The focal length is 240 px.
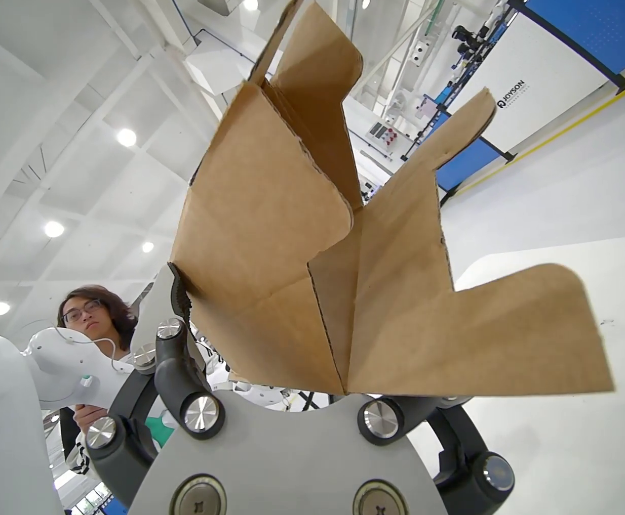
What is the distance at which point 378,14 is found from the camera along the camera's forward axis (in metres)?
4.13

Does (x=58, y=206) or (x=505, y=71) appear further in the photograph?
(x=58, y=206)

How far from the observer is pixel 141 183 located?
404.4 centimetres

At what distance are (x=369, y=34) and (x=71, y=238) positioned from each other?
20.906 feet

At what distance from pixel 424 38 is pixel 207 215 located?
5.77 meters

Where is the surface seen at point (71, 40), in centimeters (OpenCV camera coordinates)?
(-277.5, -250.3, 232.8)

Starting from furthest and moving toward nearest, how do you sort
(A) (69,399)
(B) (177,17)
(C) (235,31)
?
(C) (235,31) > (B) (177,17) > (A) (69,399)

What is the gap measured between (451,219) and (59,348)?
3.77m

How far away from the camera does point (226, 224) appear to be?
3.93 inches

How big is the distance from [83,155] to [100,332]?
13.110 ft

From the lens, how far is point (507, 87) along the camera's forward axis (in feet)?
7.10

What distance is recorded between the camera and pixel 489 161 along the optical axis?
3003 mm

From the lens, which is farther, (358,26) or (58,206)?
(358,26)

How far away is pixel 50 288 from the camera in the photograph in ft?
12.18

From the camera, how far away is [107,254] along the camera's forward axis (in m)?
4.17

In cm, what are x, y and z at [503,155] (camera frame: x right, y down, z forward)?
(219.2, -118.0, 275.2)

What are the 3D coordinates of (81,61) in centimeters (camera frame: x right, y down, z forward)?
(-282.7, -239.2, 255.7)

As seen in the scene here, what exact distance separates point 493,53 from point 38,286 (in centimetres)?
665.0

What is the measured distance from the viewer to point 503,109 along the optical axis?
2364 millimetres

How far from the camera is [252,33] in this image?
327.1 cm

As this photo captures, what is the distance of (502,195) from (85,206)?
5672 mm

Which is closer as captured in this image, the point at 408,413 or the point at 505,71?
the point at 408,413

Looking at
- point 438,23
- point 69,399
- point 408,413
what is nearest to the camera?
point 408,413
